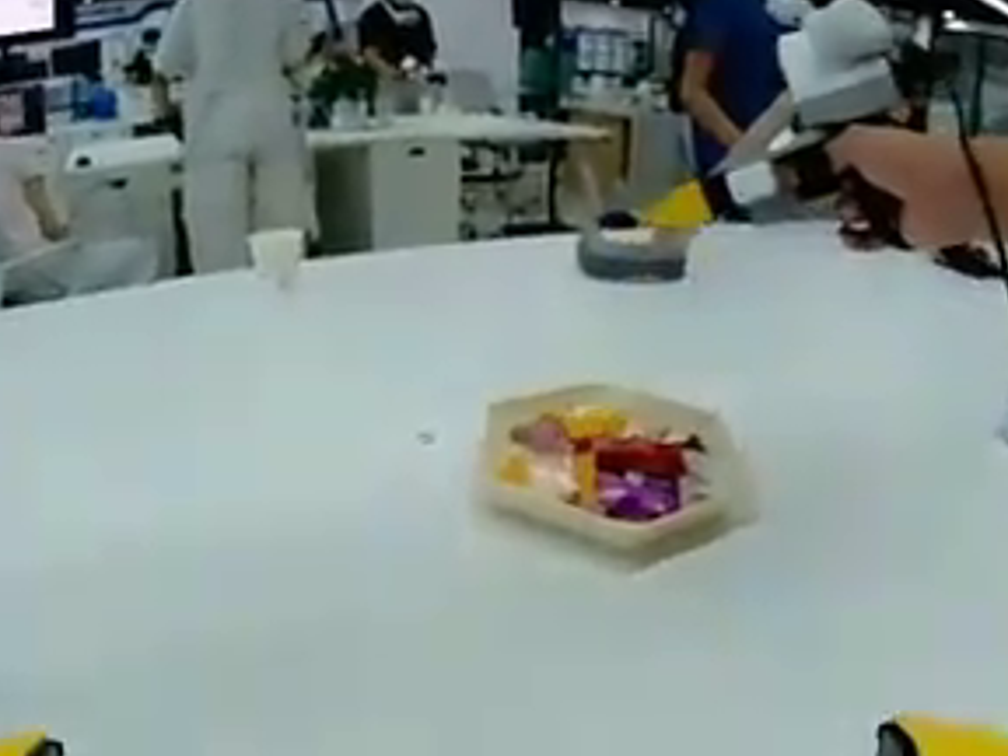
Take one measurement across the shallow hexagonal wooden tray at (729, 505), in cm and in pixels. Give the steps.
Physical size ≈ 21.7 cm
Opposite edges: (485, 434), (750, 512)
Size in pixels = sqrt((750 - 485)^2 + (512 - 434)^2) = 276 px
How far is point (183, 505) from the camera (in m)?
0.523
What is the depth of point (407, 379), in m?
0.730
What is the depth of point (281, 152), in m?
2.347
